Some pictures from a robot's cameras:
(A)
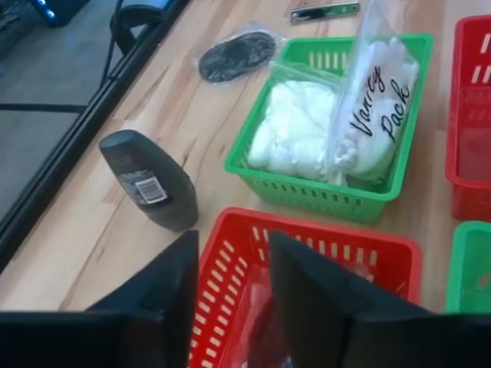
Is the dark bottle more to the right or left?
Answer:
Left
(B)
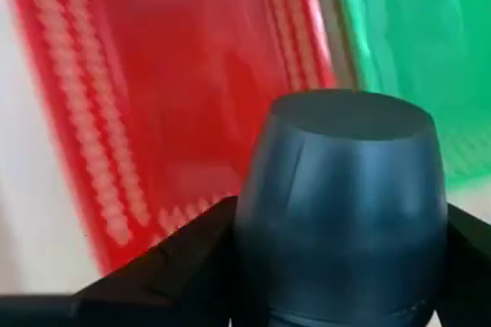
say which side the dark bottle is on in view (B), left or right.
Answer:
Right
